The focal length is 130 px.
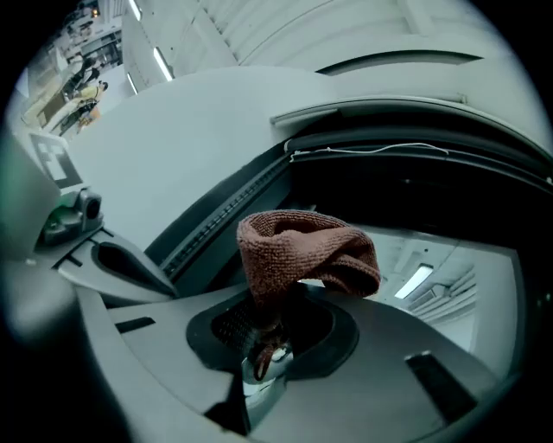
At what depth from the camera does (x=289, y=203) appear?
36.2 cm

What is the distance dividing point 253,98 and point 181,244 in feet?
1.24

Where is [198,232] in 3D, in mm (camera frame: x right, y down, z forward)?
(-138, 22, 209)

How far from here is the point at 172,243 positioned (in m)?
0.20

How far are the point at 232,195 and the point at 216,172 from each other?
6.1 cm

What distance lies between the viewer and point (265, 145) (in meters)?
0.32

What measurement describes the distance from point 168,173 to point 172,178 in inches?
0.44

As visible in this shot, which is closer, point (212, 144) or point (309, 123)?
point (212, 144)

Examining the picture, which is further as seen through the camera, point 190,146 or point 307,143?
point 307,143

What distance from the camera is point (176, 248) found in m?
0.20

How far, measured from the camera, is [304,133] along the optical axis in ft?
1.31

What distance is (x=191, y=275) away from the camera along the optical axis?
0.660 ft

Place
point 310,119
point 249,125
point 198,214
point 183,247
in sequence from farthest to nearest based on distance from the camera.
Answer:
point 310,119
point 249,125
point 198,214
point 183,247

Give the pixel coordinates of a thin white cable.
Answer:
[370, 152]

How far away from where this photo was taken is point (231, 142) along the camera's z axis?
0.26 m

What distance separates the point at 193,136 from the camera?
0.20 m

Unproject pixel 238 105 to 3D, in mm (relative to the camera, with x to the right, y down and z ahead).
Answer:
(-91, -267, 241)

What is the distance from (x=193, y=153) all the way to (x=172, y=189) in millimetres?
78
